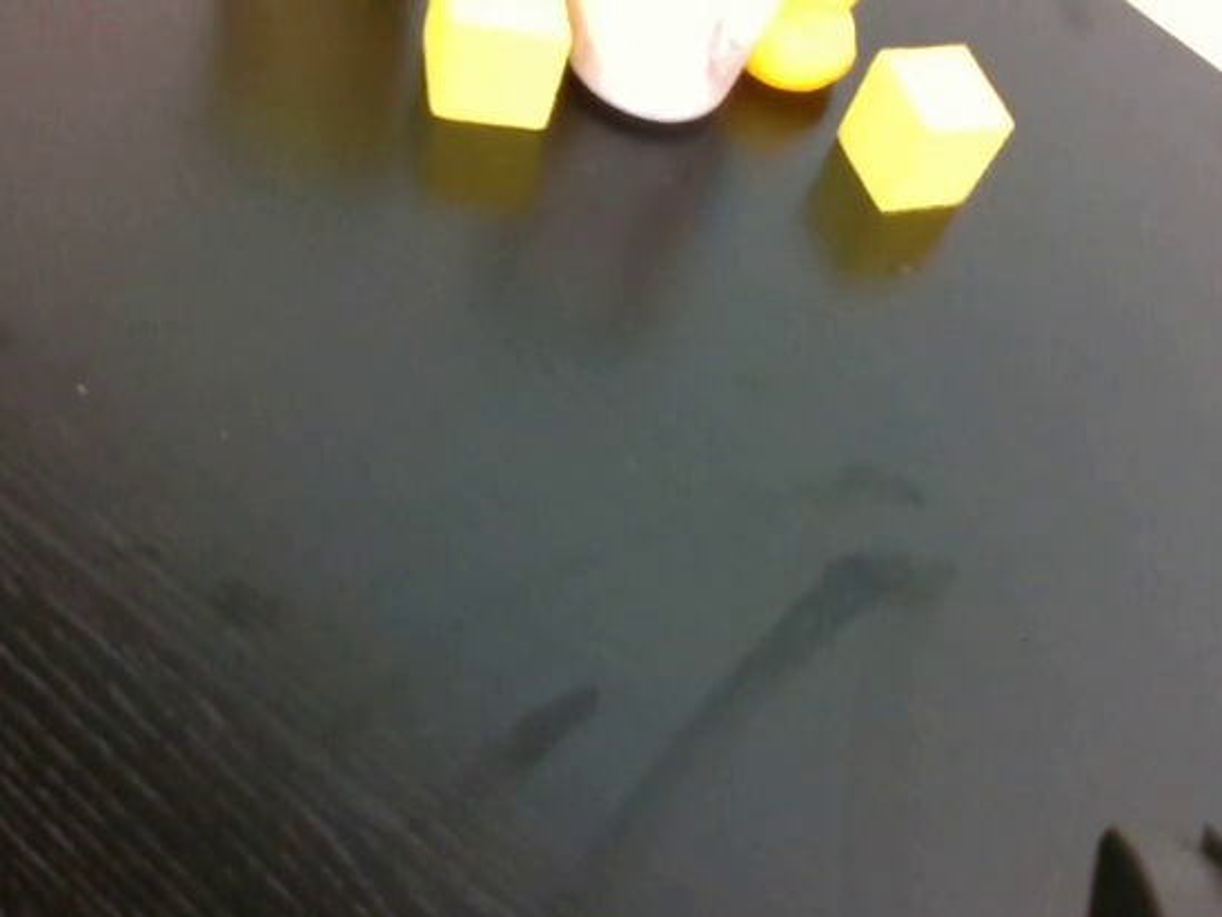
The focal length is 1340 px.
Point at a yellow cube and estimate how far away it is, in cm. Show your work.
Pixel: (929, 123)
Opposite edges: (879, 55), (965, 198)
Size in pixels = sqrt((965 - 879)^2 + (198 - 55)^2) = 167 px
True size: about 5.6 cm
Distance = focal length * true size / size in pixels = 1340 * 5.6 / 167 = 44.9 cm
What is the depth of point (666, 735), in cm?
33.1
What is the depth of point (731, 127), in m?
0.447
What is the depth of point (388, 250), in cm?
37.8
